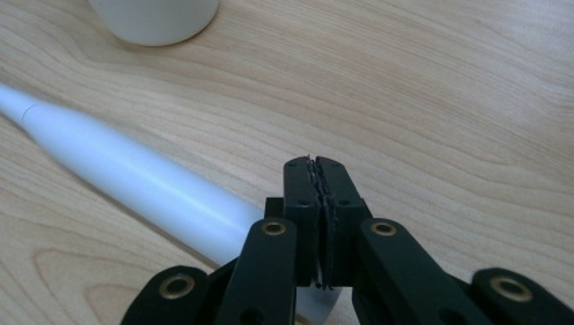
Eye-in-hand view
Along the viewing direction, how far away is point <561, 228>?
0.126m

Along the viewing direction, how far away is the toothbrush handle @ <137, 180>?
0.119m

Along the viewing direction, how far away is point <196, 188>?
0.112m

